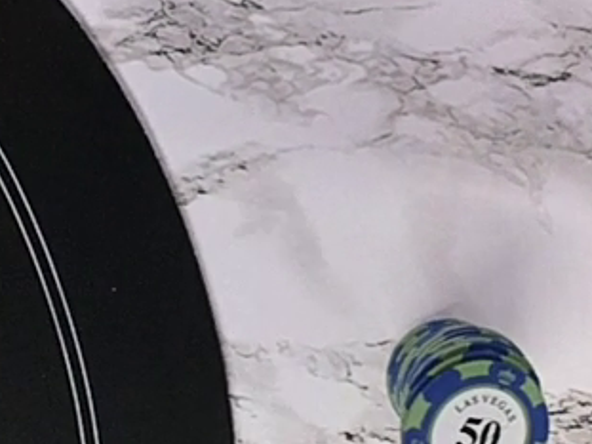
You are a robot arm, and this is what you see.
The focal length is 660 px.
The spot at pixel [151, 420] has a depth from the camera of 20.7 centimetres.
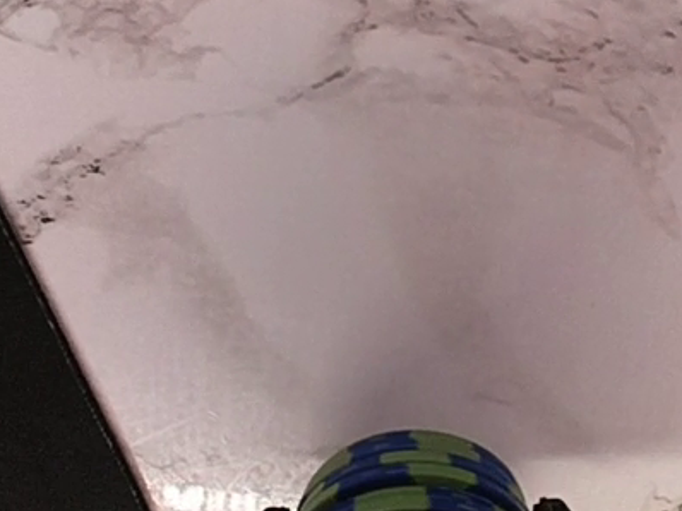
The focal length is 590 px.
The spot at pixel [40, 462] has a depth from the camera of 11.6 centimetres.
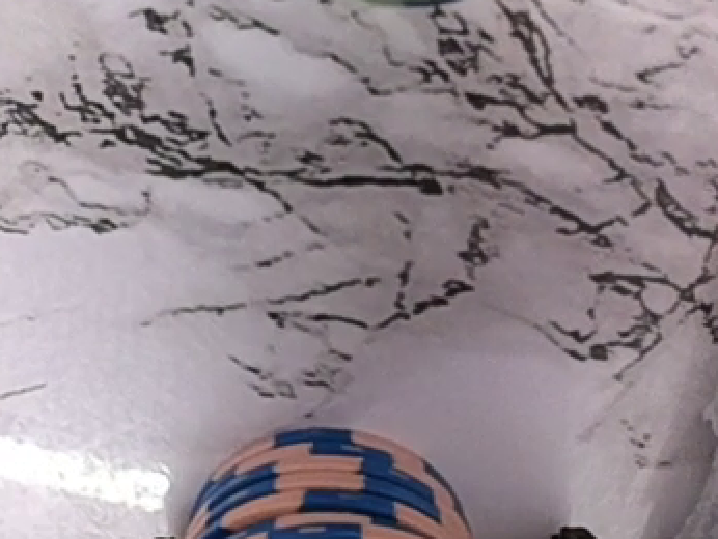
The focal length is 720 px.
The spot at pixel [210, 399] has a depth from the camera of 9.2 centimetres.
